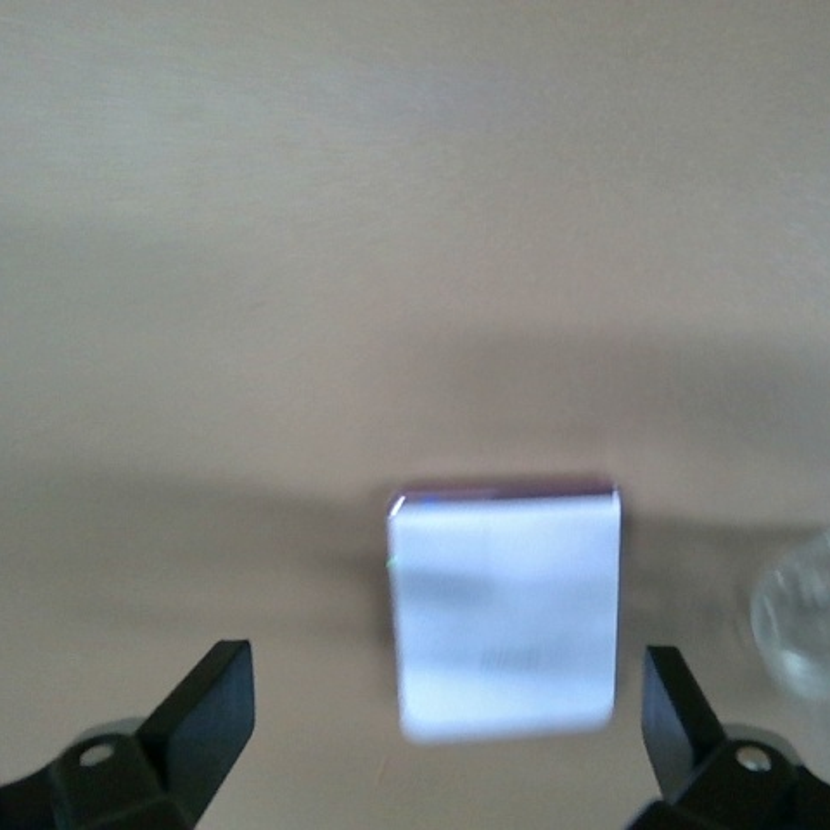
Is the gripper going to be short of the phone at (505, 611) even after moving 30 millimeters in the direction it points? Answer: yes
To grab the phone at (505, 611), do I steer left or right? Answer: right
